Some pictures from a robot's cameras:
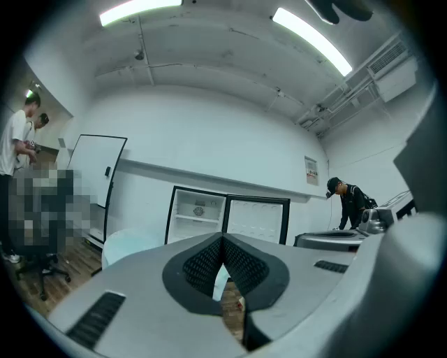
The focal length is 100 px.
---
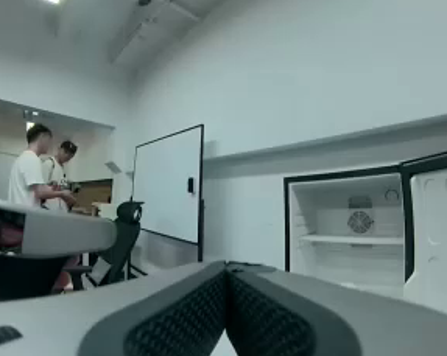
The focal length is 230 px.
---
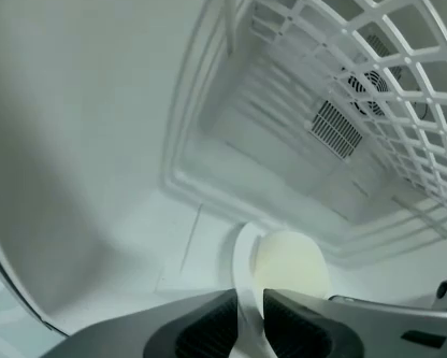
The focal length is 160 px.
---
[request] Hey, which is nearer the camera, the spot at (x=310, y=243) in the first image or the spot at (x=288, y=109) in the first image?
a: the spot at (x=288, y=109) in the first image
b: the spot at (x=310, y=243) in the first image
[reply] b
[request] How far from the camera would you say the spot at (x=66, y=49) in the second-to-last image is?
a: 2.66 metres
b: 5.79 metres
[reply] a
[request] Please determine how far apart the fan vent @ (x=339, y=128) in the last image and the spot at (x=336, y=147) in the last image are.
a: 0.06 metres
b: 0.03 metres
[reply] b
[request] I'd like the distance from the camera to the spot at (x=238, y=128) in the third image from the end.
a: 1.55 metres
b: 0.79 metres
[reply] a
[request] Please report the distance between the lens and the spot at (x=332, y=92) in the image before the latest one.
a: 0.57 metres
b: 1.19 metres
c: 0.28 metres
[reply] b
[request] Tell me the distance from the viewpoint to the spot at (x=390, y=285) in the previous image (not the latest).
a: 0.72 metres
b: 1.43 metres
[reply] a
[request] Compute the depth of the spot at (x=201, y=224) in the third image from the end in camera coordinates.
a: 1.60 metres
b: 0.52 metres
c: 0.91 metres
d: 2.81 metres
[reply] c
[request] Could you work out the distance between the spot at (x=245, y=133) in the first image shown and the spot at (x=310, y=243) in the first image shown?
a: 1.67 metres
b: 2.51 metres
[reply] a
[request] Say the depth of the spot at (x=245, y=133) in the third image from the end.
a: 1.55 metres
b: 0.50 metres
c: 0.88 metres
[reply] a
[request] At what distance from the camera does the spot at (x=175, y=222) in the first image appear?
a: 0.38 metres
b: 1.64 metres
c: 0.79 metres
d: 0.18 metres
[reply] c
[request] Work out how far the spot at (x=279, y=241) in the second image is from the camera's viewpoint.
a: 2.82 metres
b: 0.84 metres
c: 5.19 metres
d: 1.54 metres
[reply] d
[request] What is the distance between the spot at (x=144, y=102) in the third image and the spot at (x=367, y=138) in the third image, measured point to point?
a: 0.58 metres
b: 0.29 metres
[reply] b
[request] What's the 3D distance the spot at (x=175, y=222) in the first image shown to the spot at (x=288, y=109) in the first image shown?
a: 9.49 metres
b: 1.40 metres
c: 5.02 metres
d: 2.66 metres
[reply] d
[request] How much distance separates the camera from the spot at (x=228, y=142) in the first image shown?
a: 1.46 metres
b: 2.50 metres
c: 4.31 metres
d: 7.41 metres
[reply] a
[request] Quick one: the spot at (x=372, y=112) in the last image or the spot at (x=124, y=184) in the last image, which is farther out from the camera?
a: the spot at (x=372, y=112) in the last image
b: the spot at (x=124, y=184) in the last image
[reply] a
